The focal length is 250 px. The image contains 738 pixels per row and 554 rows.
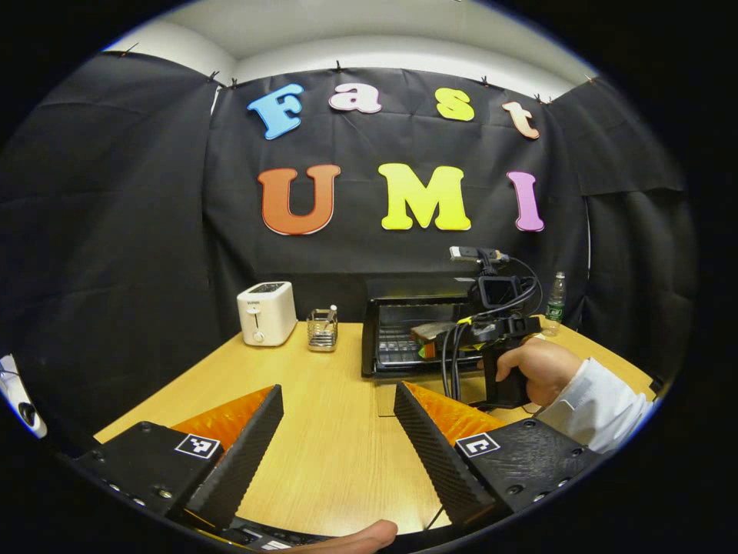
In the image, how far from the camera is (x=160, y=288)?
575mm

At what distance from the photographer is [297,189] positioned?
0.800m

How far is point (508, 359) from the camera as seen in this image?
0.814ft

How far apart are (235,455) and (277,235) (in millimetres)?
840

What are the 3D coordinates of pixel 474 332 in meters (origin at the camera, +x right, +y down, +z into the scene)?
(0.130, 0.075, 0.273)

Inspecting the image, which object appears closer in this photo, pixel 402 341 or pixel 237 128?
pixel 402 341

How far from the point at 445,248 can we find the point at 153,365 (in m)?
1.111

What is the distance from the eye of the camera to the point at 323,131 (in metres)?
0.779

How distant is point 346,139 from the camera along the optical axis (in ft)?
2.592

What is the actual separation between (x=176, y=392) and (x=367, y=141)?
103.2 cm

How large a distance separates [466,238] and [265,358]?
2.562 ft

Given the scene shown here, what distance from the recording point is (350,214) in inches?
32.22

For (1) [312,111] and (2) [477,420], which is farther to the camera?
(1) [312,111]

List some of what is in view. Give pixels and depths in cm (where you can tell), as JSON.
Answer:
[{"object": "oven", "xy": [406, 323]}, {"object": "table", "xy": [329, 431], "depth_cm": 30.2}, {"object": "toaster", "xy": [267, 312], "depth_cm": 56.7}, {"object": "bottle", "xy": [555, 302]}, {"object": "rack", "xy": [322, 329], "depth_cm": 60.3}]

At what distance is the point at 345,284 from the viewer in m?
0.845

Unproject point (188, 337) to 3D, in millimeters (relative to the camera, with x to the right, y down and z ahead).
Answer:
(-637, 245, 679)

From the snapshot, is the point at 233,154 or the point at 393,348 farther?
the point at 233,154

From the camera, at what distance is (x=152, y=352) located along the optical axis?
52.2cm
